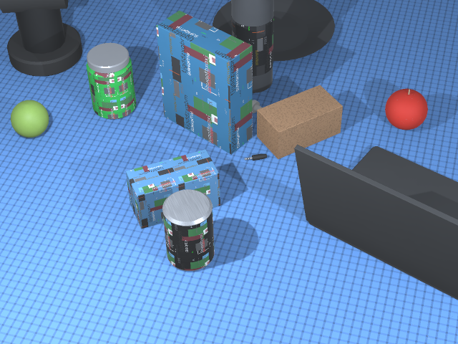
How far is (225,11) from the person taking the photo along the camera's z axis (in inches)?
72.57

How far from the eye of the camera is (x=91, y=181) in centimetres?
151.3

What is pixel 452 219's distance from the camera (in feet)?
3.82

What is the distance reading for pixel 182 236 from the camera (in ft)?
4.29

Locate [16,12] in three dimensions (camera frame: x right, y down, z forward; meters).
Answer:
(-0.401, -0.300, 1.680)

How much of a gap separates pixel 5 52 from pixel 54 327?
2.293ft

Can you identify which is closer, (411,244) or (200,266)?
(411,244)

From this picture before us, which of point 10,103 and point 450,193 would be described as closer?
point 450,193

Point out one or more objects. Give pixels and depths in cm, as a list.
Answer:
- box (299, 121): 151.9 cm

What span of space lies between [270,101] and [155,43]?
293 mm

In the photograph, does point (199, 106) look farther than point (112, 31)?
No

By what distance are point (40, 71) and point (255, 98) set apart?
0.42m

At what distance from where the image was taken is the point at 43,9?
65.19 inches

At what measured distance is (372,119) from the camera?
1.62 meters

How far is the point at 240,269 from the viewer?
136.9 centimetres

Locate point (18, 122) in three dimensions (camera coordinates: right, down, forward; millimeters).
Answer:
(-367, -87, 1553)

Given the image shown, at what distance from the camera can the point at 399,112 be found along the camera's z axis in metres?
1.55

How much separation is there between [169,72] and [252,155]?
20.3cm
